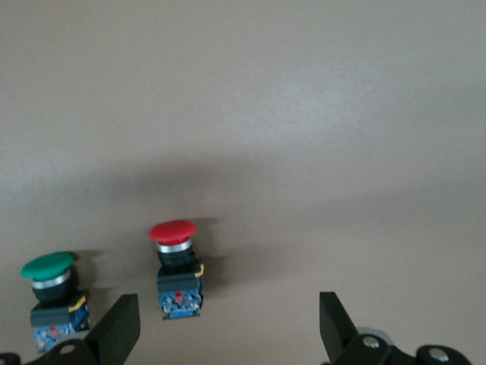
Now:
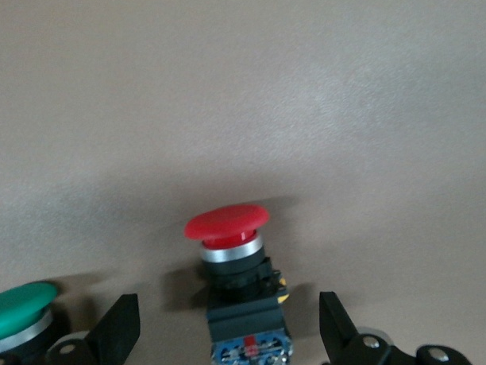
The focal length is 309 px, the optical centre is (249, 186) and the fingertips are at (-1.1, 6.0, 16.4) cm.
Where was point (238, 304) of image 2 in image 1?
[174, 275]
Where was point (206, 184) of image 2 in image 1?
[164, 206]
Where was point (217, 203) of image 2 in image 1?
[170, 218]
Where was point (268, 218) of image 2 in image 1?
[196, 230]
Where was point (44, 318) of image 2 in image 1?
[67, 273]
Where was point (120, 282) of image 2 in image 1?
[111, 257]
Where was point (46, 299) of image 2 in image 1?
[69, 262]
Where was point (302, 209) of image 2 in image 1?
[219, 226]
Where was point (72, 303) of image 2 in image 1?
[82, 266]
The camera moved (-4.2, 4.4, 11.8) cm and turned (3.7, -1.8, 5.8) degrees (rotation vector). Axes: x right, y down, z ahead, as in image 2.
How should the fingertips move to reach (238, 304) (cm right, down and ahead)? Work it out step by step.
Same point in image 1: (174, 275)
Lens distortion: small
Without the rotation = (174, 275) rotated by (-3.7, 1.8, -5.8) degrees = (193, 303)
Disparity in x = 193 - 238 = -45 px
Pixels from centre = 193 - 249 = -56 px
Depth = (focal length * move right - pixels from centre * move ahead) / disparity = (309 * (-4.2) - (-56) * 11.8) / (-45) = (-1297.8 - (-660.8)) / (-45) = -637 / (-45) = 14.2 cm
Right of the camera = (x - centre x) * depth / focal length = (238 - 249) * 14.2 / 309 = -0.5 cm
Down from the camera = (y - centre y) * depth / focal length = (304 - 186) * 14.2 / 309 = 5.4 cm
Offset = (right, down, depth) - fingertips = (-0.5, 5.4, 14.2) - (-1.1, 6.0, 16.4) = (0.6, -0.6, -2.2) cm
Between the fingers? yes
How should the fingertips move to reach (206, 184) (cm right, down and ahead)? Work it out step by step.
Same point in image 1: (164, 206)
Lens distortion: small
Without the rotation = (164, 206) rotated by (-3.7, 1.8, -5.8) degrees = (177, 234)
Disparity in y = 234 - 184 = 50 px
Pixels from centre = 234 - 186 = 48 px
Depth = (focal length * move down - pixels from centre * move ahead) / disparity = (309 * 4.4 - 48 * 11.8) / 50 = (1359.6 - 566.4) / 50 = 793.2 / 50 = 15.9 cm
Right of the camera = (x - centre x) * depth / focal length = (206 - 249) * 15.9 / 309 = -2.2 cm
Down from the camera = (y - centre y) * depth / focal length = (184 - 186) * 15.9 / 309 = -0.1 cm
Offset = (right, down, depth) - fingertips = (-2.2, -0.1, 15.9) - (-1.1, 6.0, 16.4) = (-1.1, -6.1, -0.5) cm
Between the fingers? no
